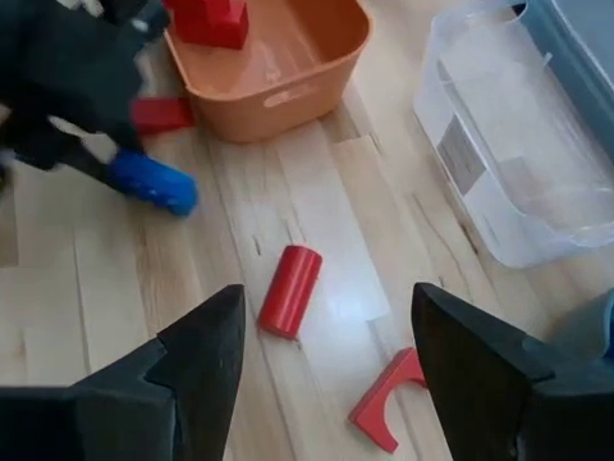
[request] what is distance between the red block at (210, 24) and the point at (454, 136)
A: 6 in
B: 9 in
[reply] B
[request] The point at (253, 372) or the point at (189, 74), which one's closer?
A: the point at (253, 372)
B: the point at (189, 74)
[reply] A
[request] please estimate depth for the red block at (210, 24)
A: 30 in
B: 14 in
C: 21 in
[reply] B
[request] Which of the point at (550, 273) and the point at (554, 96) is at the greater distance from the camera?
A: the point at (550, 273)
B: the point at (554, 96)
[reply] B
